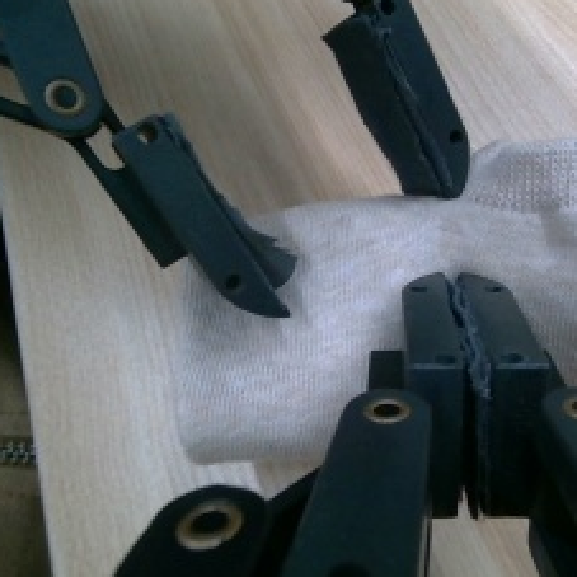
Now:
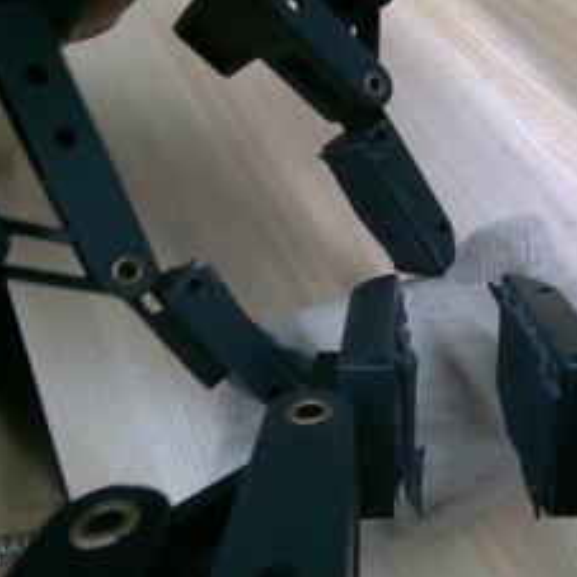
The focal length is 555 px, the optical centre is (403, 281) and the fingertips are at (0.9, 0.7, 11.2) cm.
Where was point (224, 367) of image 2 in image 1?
[181, 242]
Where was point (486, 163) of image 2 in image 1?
[516, 85]
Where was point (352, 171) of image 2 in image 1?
[356, 58]
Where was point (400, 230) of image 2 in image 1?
[404, 133]
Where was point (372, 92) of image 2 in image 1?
out of view
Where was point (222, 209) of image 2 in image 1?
[224, 114]
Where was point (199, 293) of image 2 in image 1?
[154, 143]
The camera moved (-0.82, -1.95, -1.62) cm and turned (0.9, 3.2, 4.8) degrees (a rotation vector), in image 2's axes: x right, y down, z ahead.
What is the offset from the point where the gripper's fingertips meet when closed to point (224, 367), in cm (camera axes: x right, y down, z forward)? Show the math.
In image 1: (181, 242)
Lens distortion: small
Without the rotation = (181, 242) rotated by (-0.9, -3.2, -4.8) degrees = (142, 270)
Parallax in y = 270 - 367 = -97 px
Pixels from centre = 270 - 281 = -11 px
Depth = (focal length · move down - pixels from centre · move ahead) / parallax = (555 · (-1.95) - (-11) · (-1.62)) / (-97) = (-1082.25 - 17.82) / (-97) = -1100.07 / (-97) = 11.3 cm
Right of the camera = (x - centre x) · depth / focal length = (224 - 403) · 11.3 / 555 = -3.6 cm
Down from the camera = (y - centre y) · depth / focal length = (367 - 281) · 11.3 / 555 = 1.8 cm
Offset = (right, down, depth) - fingertips = (-3.6, 1.8, 11.3) - (0.9, 0.7, 11.2) = (-4.5, 1.1, 0.1) cm
Between the fingers? maybe
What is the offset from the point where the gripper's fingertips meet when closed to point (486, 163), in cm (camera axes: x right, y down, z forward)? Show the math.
In image 1: (516, 85)
Lens distortion: small
Without the rotation = (516, 85) rotated by (-0.9, -3.2, -4.8) degrees = (467, 89)
Parallax in y = 89 - 163 = -74 px
Pixels from centre = 89 - 281 = -192 px
Depth = (focal length · move down - pixels from centre · move ahead) / parallax = (555 · (-1.95) - (-192) · (-1.62)) / (-74) = (-1082.25 - 311.04) / (-74) = -1393.29 / (-74) = 18.8 cm
Right of the camera = (x - centre x) · depth / focal length = (486 - 403) · 18.8 / 555 = 2.8 cm
Down from the camera = (y - centre y) · depth / focal length = (163 - 281) · 18.8 / 555 = -4.0 cm
Offset = (right, down, depth) - fingertips = (2.8, -4.0, 18.8) - (0.9, 0.7, 11.2) = (1.9, -4.7, 7.6) cm
Between the fingers? no
